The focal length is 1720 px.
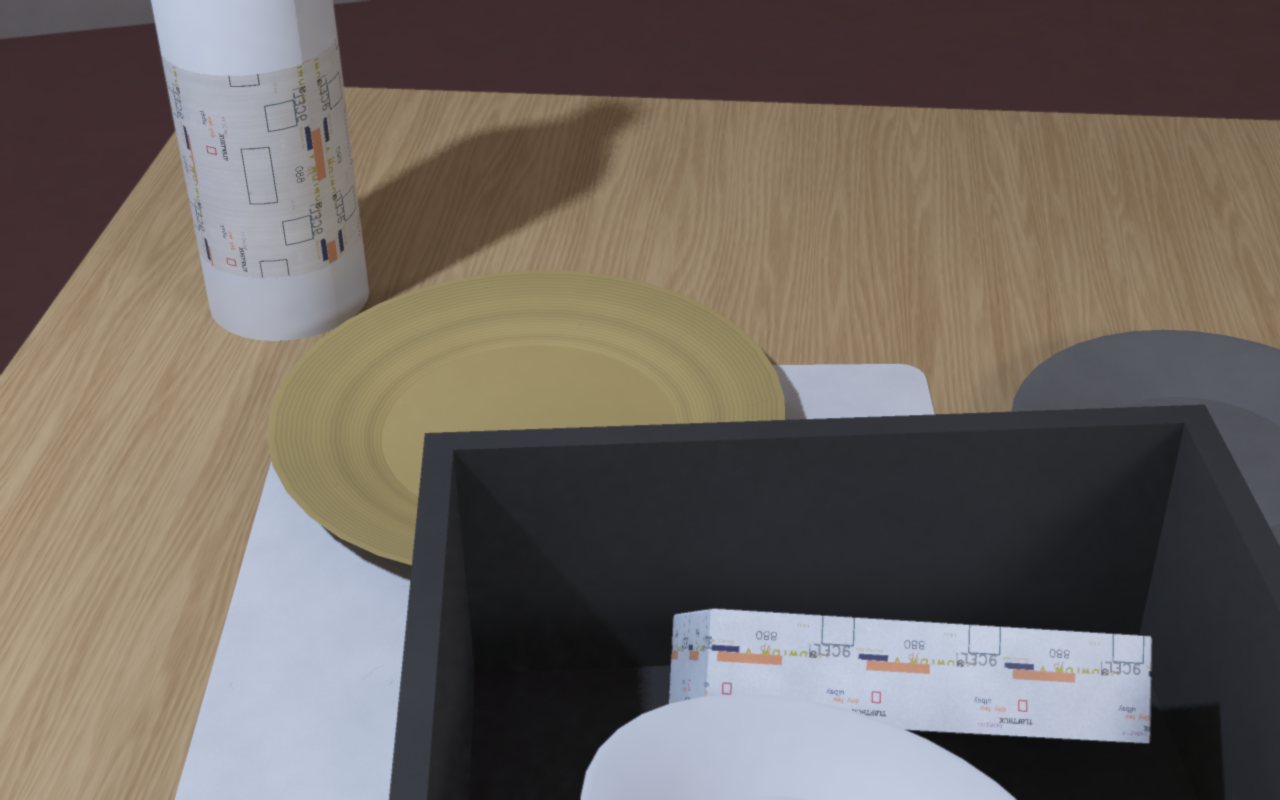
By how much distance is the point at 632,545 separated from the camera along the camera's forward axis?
0.675 m

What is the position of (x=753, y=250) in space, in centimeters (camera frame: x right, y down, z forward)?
(6.6, -8.7, 99.3)

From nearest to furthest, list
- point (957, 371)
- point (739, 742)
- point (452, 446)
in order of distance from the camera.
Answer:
1. point (739, 742)
2. point (452, 446)
3. point (957, 371)

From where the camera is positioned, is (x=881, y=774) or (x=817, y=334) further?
(x=817, y=334)

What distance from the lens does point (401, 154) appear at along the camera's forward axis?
1096mm

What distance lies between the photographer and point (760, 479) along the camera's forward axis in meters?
0.659

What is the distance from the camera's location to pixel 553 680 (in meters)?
0.709

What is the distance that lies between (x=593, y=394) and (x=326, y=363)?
0.451 ft

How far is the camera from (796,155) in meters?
1.087

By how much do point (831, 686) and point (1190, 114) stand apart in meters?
2.715

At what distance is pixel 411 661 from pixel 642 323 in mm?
384

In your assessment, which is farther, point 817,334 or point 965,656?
point 817,334

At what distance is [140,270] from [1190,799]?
2.094ft

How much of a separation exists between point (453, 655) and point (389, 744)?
91mm

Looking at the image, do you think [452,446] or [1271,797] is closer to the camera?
[1271,797]

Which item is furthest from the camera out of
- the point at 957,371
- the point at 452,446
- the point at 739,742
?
the point at 957,371

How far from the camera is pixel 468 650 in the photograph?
2.241 feet

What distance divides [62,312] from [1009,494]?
549mm

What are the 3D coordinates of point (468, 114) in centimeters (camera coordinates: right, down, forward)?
(-11.4, -19.0, 114.0)

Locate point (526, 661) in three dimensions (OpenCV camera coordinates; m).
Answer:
(-0.047, 0.108, 0.710)

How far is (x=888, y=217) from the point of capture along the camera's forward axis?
1022 mm

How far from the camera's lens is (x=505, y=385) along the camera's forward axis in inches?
34.58

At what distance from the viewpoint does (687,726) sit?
55.5 cm
